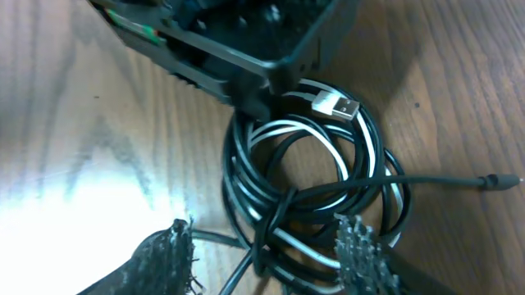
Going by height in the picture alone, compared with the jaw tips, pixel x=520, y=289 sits lower.
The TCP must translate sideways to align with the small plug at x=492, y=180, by 0.149 m right.
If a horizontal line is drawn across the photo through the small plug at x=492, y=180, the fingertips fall below it.
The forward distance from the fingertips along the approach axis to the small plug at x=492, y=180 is 0.075 m.
